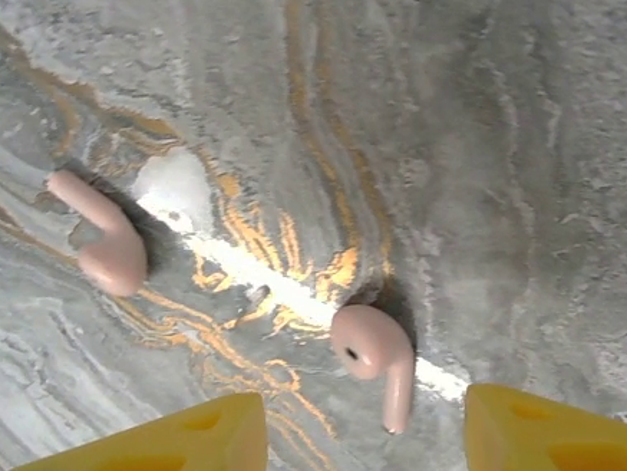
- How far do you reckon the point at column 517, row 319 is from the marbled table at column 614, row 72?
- around 53 millimeters
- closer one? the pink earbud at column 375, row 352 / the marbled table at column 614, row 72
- the marbled table
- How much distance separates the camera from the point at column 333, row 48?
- around 109 millimeters
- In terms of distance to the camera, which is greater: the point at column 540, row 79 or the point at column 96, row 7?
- the point at column 96, row 7
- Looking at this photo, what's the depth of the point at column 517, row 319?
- around 117 millimeters
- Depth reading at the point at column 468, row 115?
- around 106 millimeters
